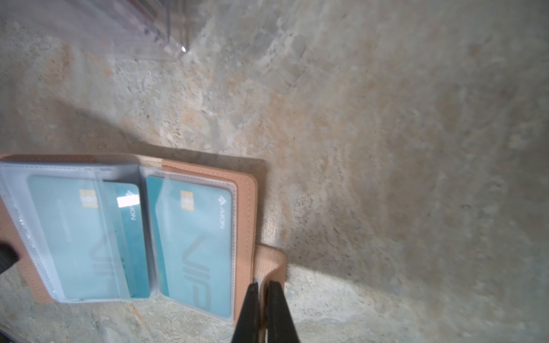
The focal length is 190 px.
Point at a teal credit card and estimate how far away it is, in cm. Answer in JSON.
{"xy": [191, 216], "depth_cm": 11.6}
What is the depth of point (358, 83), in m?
0.082
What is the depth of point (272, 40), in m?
0.087
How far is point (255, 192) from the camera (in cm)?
10.4
